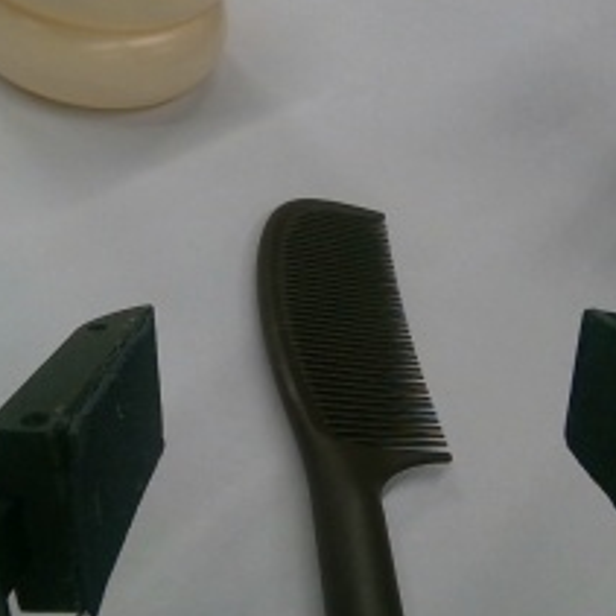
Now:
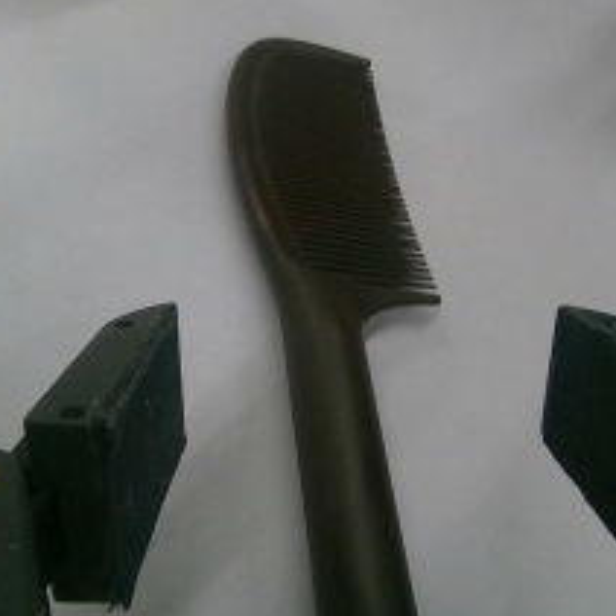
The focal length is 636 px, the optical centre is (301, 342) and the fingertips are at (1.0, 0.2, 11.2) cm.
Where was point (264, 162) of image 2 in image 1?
[291, 327]
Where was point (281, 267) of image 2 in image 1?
[311, 438]
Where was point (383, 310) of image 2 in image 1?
[399, 472]
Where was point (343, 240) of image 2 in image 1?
[362, 404]
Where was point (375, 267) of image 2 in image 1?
[390, 428]
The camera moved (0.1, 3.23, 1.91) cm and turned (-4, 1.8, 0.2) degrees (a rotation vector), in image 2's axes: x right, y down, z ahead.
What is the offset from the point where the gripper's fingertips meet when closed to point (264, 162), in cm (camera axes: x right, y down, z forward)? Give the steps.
In image 1: (291, 327)
Lens distortion: small
With the camera's turn undone = (291, 327) rotated by (4, -1.8, -0.2) degrees = (271, 282)
Parallax in y = 282 − 162 = 120 px
Pixels from centre = 282 − 342 = -60 px
Depth = (focal length × move down − pixels from centre × move ahead) ÷ parallax = (636 × 3.23 − (-60) × 1.91) ÷ 120 = (2054.28 − (-114.6)) ÷ 120 = 2168.88 ÷ 120 = 18.1 cm
Right of the camera = (x − centre x) × depth ÷ focal length = (264 − 301) × 18.1 ÷ 636 = -1.1 cm
Down from the camera = (y − centre y) × depth ÷ focal length = (162 − 342) × 18.1 ÷ 636 = -5.1 cm
Offset = (right, down, depth) − fingertips = (-1.1, -5.1, 18.1) − (1.0, 0.2, 11.2) = (-2.1, -5.3, 6.9) cm
Would closing now pinch that exact spot? no
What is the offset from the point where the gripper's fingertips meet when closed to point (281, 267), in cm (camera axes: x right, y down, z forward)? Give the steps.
In image 1: (311, 438)
Lens distortion: small
With the camera's turn undone = (311, 438) rotated by (4, -1.8, -0.2) degrees = (291, 393)
Parallax in y = 393 − 267 = 126 px
Pixels from centre = 393 − 342 = 51 px
Depth = (focal length × move down − pixels from centre × move ahead) ÷ parallax = (636 × 3.23 − 51 × 1.91) ÷ 126 = (2054.28 − 97.41) ÷ 126 = 1956.87 ÷ 126 = 15.5 cm
Right of the camera = (x − centre x) × depth ÷ focal length = (281 − 301) × 15.5 ÷ 636 = -0.5 cm
Down from the camera = (y − centre y) × depth ÷ focal length = (267 − 342) × 15.5 ÷ 636 = -1.8 cm
Offset = (right, down, depth) − fingertips = (-0.5, -1.8, 15.5) − (1.0, 0.2, 11.2) = (-1.5, -2.0, 4.3) cm
Would closing now pinch that exact spot? no
